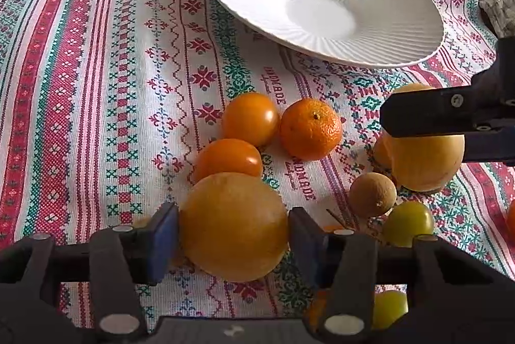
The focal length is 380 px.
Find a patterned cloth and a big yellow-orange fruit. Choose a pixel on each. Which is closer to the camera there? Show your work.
Patterned cloth: at (55, 97), depth ≈ 22.5 cm
Big yellow-orange fruit: at (234, 228), depth ≈ 13.6 cm
Comparison: 13.6 < 22.5
Answer: big yellow-orange fruit
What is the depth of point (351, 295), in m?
0.070
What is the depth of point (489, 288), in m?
0.061
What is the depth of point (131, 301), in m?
0.069
